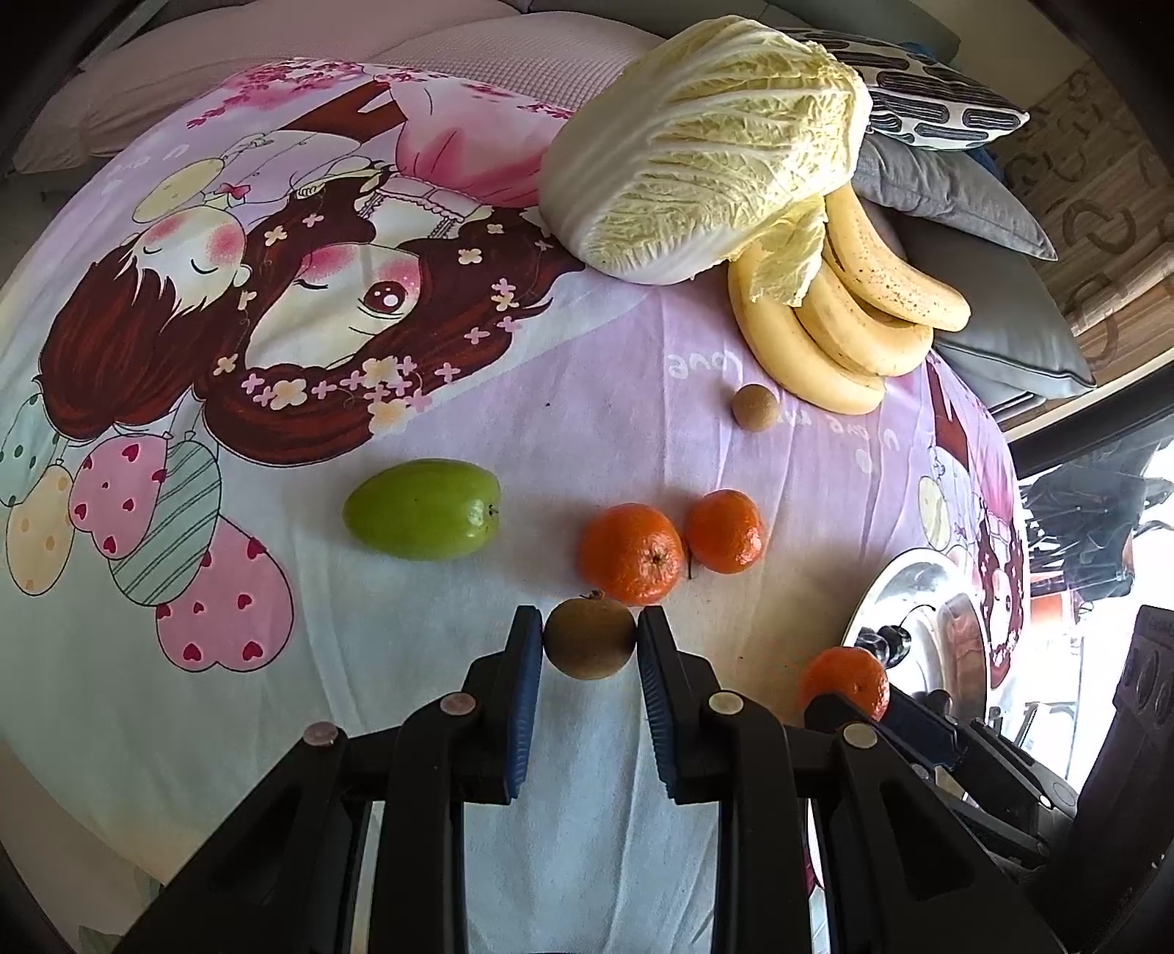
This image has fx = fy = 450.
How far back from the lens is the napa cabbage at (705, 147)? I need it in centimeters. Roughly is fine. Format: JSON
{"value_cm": 12}
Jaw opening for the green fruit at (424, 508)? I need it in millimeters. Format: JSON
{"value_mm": 34}
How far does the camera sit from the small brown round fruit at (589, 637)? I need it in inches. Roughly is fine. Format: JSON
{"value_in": 5}
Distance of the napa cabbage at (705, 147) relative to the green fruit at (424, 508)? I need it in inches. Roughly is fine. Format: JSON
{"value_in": 7}
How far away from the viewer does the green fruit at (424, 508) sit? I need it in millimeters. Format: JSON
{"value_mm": 140}
